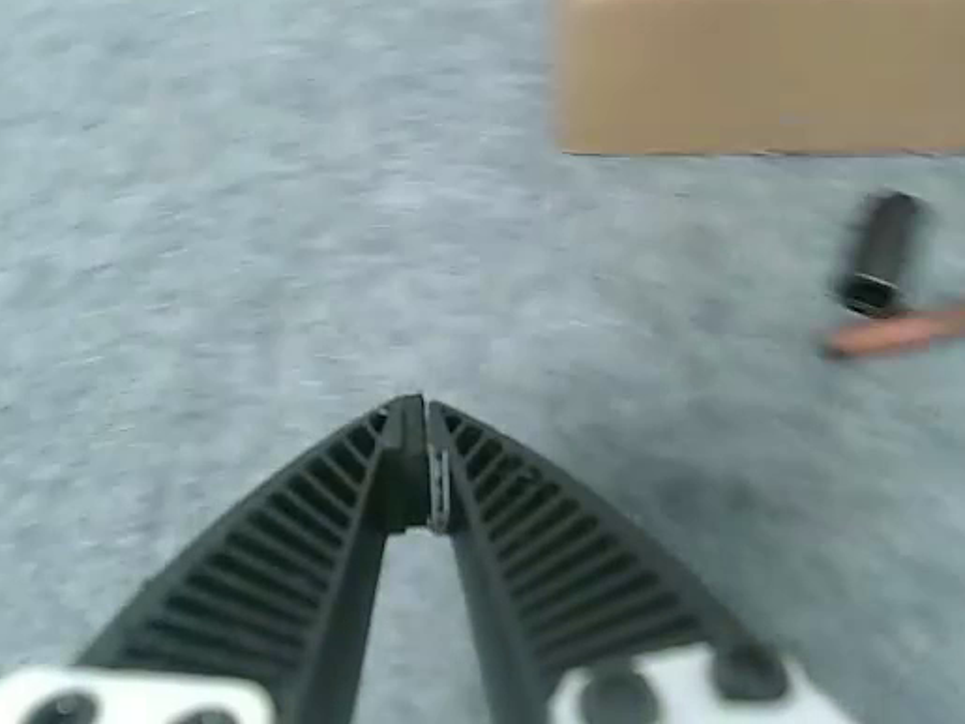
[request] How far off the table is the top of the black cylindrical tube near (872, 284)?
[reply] 1.6 centimeters
